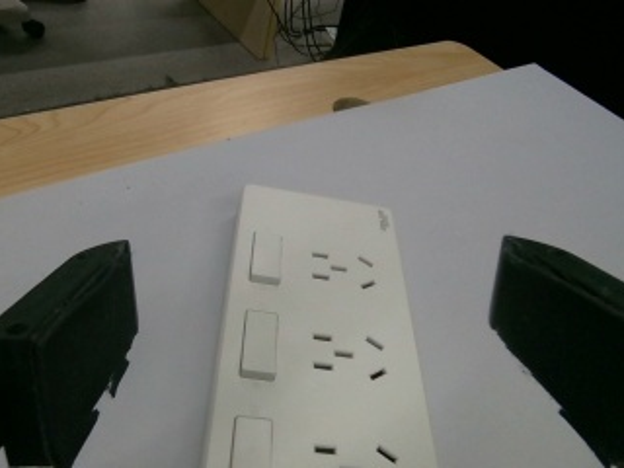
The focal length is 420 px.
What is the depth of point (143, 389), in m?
0.176
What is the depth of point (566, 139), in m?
0.384
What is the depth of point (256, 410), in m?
0.154
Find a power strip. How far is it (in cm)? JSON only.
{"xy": [318, 404], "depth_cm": 16.0}
